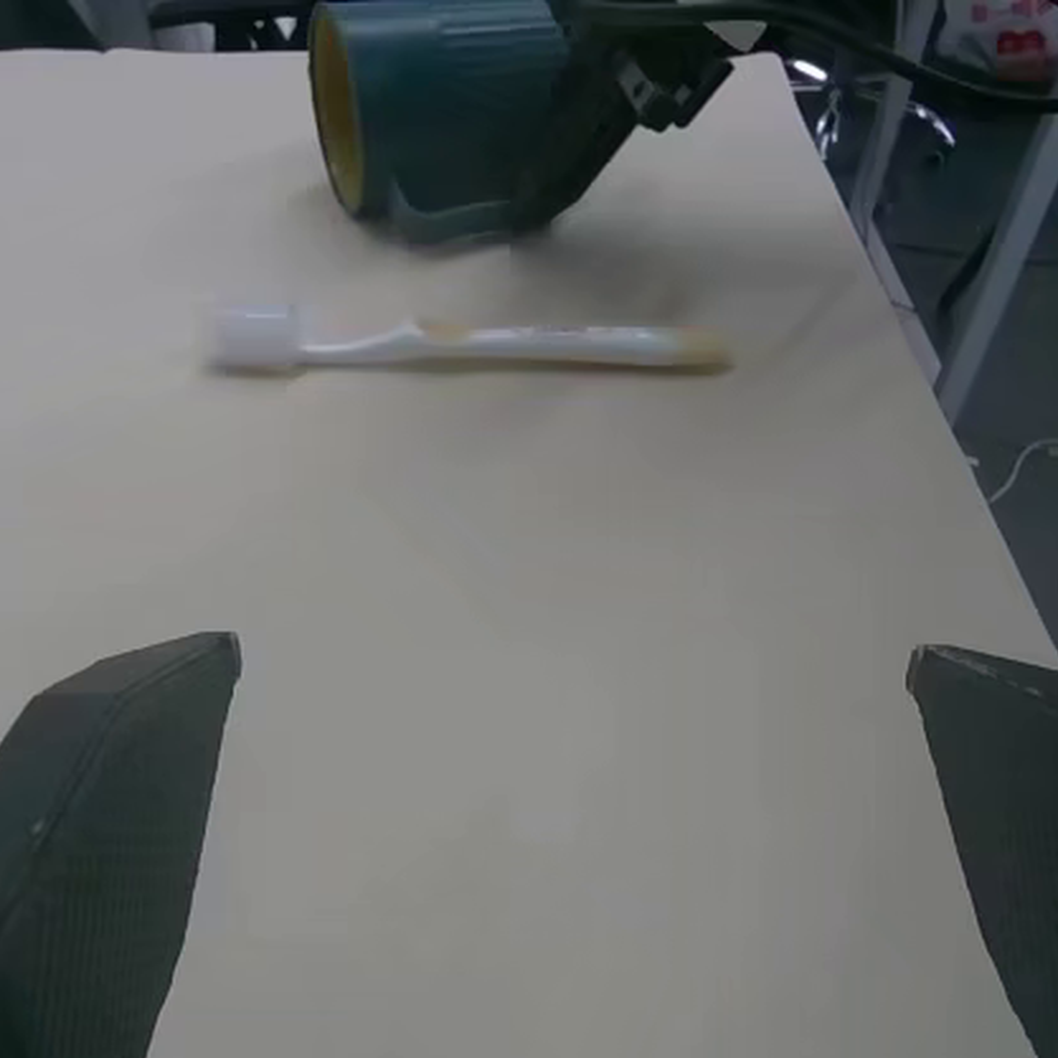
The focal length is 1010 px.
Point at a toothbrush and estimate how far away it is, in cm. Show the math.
Pixel: (265, 341)
Edges: (216, 338), (719, 338)
Span in pixels = 719 - 216 = 503 px
Physical span ≈ 18.0 cm
Distance = focal length · physical span / span in pixels = 1010 · 18.0 / 503 = 36.1 cm
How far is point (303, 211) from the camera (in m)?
0.453
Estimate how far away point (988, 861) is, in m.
0.088
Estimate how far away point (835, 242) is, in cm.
42.3
